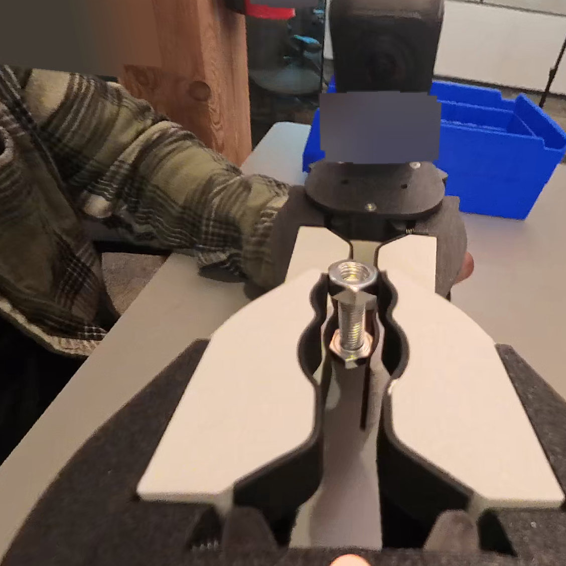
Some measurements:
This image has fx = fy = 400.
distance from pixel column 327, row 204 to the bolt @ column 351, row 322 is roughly 7.9 centimetres
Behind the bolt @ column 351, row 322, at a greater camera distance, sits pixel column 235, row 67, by 64.5 centimetres.
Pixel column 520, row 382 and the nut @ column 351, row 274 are 7.2 centimetres apart.
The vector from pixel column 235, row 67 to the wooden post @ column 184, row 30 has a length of 12.2 centimetres.
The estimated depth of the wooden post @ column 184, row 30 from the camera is 68.9 centimetres.
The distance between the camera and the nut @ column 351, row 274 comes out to 14.0 centimetres.
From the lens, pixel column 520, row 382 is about 7.6 centimetres away.
